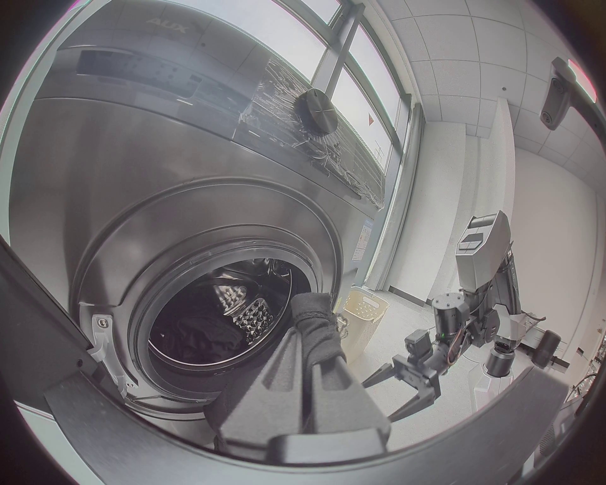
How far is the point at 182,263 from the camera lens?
13.6 centimetres

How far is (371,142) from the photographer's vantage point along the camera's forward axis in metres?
1.479

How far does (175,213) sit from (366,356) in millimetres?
1137

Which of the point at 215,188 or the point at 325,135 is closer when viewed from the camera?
the point at 215,188

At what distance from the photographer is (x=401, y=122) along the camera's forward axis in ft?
5.587

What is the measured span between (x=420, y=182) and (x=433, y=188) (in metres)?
0.202

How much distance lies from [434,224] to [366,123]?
58.98 inches

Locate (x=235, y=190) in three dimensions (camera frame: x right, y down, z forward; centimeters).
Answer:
(-6.5, -5.1, 15.0)

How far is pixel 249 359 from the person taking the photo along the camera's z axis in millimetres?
324

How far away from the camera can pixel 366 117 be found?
1284mm

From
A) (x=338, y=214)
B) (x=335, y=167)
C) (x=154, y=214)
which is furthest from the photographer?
(x=338, y=214)

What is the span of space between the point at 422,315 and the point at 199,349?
2263mm

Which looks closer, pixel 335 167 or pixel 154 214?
pixel 154 214

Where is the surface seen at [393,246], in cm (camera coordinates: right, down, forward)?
(122.8, 5.4, 204.8)

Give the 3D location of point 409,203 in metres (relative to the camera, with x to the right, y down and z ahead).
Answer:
(1.471, -0.533, 1.983)

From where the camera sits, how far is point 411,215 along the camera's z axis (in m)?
1.973

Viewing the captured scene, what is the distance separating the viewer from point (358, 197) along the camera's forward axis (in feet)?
0.971

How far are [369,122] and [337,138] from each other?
5.411 feet

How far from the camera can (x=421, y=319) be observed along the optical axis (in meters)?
1.521

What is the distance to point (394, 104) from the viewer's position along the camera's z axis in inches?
60.66

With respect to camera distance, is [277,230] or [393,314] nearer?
[277,230]

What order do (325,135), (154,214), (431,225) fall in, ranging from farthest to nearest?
(431,225) > (325,135) > (154,214)

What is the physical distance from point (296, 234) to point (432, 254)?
7.611 ft
